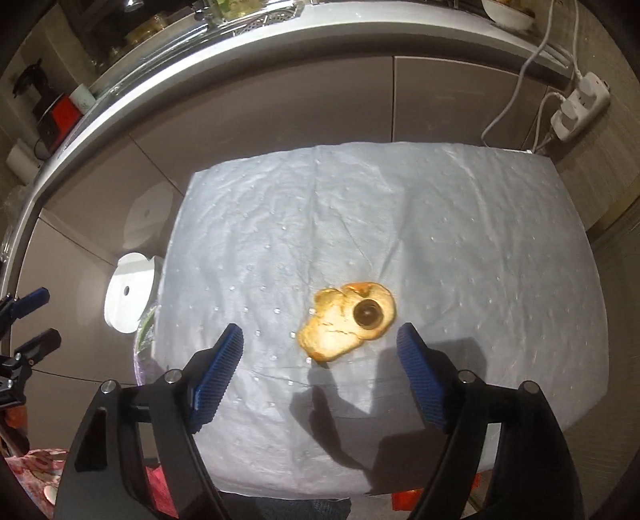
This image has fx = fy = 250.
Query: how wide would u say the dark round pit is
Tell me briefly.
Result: Roughly 2.4 centimeters.
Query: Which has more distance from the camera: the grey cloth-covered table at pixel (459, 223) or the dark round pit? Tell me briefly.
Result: The grey cloth-covered table.
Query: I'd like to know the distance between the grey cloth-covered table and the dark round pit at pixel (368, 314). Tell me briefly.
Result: 13.8 centimeters or so.
